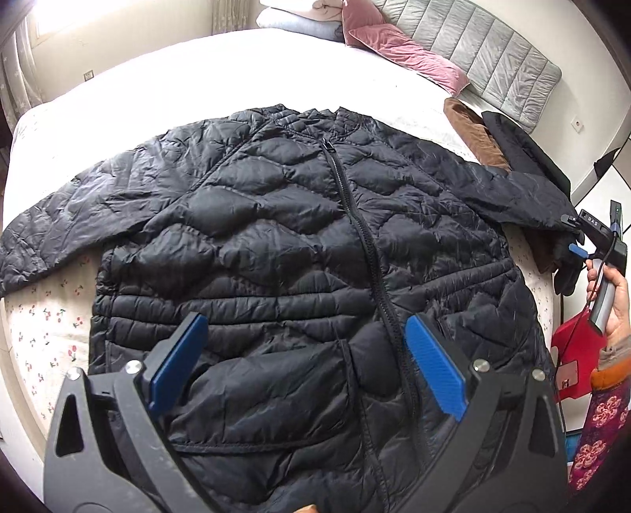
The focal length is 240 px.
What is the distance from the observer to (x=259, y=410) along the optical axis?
14.2cm

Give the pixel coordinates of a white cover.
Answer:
(196, 71)

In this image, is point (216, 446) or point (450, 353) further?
point (216, 446)

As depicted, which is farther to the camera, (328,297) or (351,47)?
(351,47)

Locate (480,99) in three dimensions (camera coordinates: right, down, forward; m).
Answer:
(1.042, -0.904, 0.945)

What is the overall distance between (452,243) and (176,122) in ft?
1.705

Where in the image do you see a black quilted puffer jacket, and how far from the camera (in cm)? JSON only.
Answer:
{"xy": [299, 252], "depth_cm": 22.8}

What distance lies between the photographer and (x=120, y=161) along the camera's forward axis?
25.3 cm

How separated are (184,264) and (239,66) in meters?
0.749

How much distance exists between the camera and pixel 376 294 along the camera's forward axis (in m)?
0.233

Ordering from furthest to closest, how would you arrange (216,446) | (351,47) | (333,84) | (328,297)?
1. (351,47)
2. (333,84)
3. (328,297)
4. (216,446)

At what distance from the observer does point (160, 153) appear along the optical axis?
273 mm

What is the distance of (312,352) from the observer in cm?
17.6

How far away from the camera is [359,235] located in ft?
0.850

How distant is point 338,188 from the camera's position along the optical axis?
307 millimetres

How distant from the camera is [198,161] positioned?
0.920 feet

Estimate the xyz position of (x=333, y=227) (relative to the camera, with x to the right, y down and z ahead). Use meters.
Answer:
(0.029, -0.025, 0.260)

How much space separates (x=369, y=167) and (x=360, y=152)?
0.036m

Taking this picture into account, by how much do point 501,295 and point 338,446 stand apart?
27.4 cm
